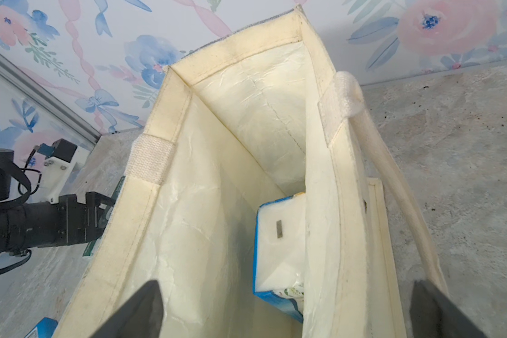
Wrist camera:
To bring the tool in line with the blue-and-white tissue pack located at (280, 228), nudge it left.
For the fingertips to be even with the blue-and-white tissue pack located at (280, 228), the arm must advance 19.0 centimetres.
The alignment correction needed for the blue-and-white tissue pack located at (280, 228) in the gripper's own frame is 1.6 centimetres left and 15.8 centimetres down.
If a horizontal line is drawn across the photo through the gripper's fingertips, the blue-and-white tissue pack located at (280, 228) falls above it.
